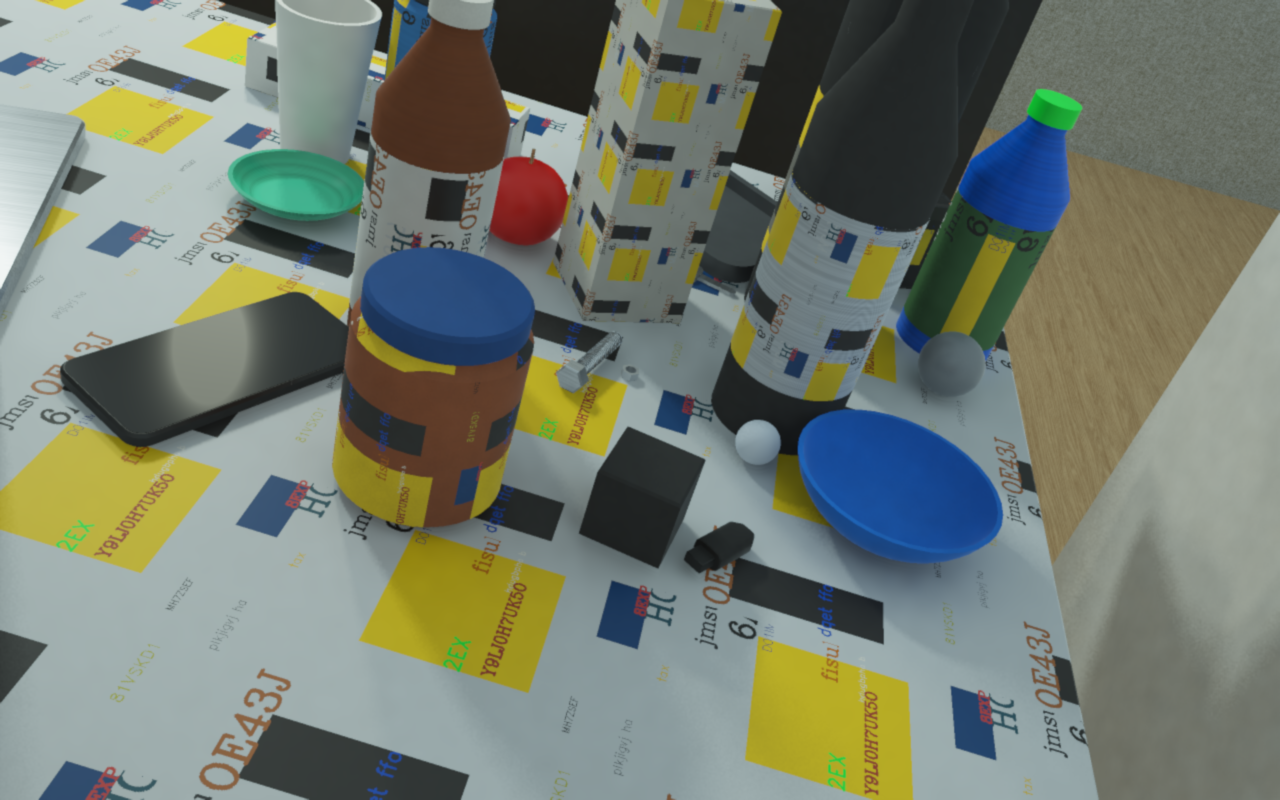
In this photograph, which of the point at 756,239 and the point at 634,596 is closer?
the point at 634,596

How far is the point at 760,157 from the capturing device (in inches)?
48.36

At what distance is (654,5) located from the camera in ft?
2.022

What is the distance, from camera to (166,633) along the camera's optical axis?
17.89 inches

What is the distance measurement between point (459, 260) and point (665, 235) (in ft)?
0.663

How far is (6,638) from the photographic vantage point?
434mm

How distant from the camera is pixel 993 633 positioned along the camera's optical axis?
58.0 cm

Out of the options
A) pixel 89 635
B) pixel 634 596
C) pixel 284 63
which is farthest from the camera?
pixel 284 63

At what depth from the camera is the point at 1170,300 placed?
266.1cm

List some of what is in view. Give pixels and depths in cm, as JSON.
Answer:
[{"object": "bolt", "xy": [581, 368], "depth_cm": 64.7}, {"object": "ball", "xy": [758, 442], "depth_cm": 62.6}]

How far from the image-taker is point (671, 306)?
733 millimetres

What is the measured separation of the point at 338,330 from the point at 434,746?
268 millimetres

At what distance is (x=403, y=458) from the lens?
0.505 meters

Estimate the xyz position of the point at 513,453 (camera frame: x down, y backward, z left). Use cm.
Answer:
(2.8, -59.7, 6.6)

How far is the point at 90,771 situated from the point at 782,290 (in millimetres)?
388

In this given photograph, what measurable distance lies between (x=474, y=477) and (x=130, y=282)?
252mm

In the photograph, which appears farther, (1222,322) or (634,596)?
(1222,322)

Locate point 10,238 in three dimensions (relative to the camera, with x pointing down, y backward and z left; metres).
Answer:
(-0.087, -0.615, 0.338)
